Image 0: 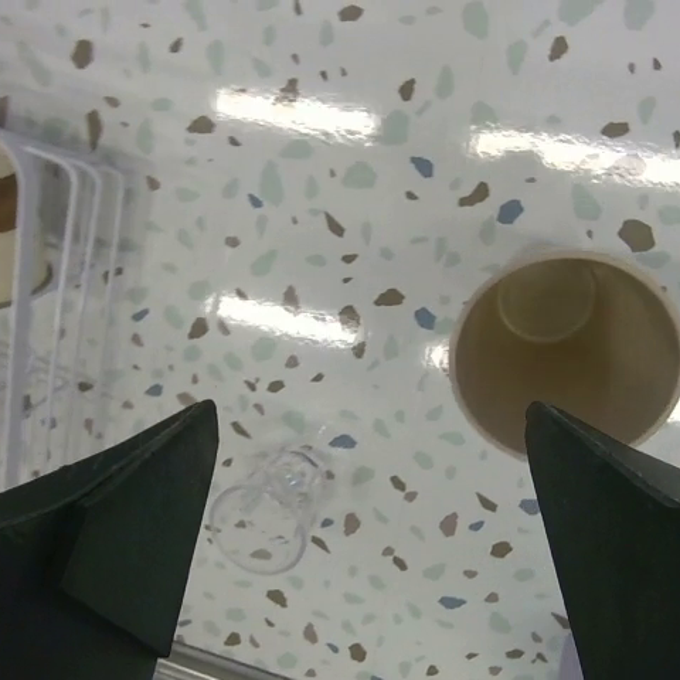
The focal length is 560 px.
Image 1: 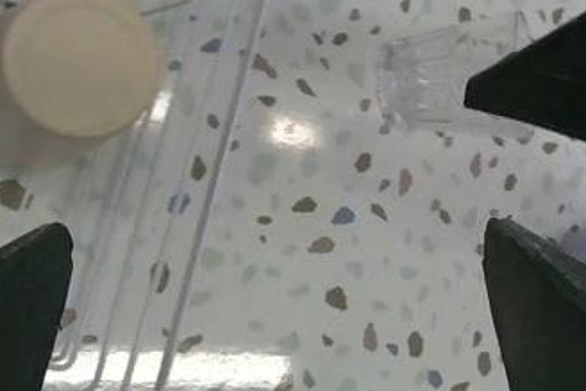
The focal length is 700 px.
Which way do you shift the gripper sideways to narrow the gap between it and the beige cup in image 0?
right
